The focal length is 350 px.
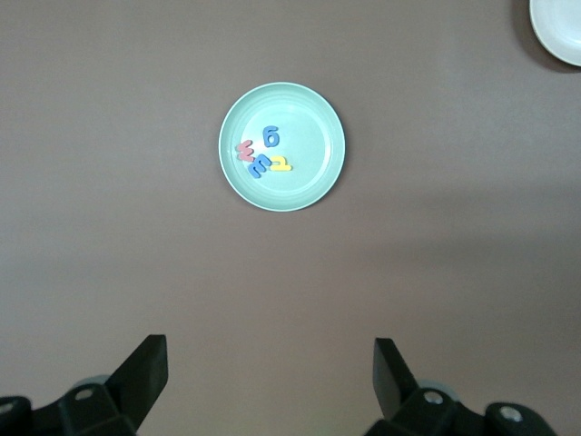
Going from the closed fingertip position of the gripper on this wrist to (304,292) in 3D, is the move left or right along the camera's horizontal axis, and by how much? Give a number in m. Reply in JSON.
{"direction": "right", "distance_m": 0.030}

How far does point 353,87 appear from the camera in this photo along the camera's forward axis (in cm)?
55.4

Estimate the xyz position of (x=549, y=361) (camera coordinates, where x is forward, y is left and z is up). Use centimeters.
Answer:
(60.5, -44.5, -24.3)

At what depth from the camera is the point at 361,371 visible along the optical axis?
2.068ft

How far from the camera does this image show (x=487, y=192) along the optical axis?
56.6 cm

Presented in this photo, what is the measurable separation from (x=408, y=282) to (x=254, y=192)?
301 mm

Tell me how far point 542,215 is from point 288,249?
1.374 ft

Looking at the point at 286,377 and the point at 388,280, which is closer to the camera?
the point at 388,280

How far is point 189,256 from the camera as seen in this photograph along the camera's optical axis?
24.32 inches

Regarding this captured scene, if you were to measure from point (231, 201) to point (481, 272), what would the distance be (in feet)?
1.435

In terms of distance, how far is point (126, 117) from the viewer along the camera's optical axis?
1.923 ft

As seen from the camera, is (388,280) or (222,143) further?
(388,280)

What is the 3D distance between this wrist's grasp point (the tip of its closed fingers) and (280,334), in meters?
0.486

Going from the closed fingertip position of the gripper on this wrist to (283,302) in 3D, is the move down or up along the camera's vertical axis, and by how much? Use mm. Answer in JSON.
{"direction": "down", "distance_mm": 79}

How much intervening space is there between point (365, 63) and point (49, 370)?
80.1cm

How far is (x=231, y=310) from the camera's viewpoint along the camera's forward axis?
62.9 cm

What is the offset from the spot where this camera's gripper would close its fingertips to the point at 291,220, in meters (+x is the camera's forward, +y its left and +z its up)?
(0.430, -0.008, 0.065)

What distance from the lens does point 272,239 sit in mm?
603

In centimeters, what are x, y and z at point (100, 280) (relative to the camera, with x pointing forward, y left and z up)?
(63.7, 35.2, -10.6)

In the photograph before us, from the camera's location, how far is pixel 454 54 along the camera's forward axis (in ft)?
1.759

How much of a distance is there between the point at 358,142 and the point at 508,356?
45.5cm

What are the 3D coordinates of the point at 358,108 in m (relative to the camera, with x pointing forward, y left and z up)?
(0.558, -0.103, 0.180)

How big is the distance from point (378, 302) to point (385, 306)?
0.014 metres

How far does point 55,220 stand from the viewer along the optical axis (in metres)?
0.624
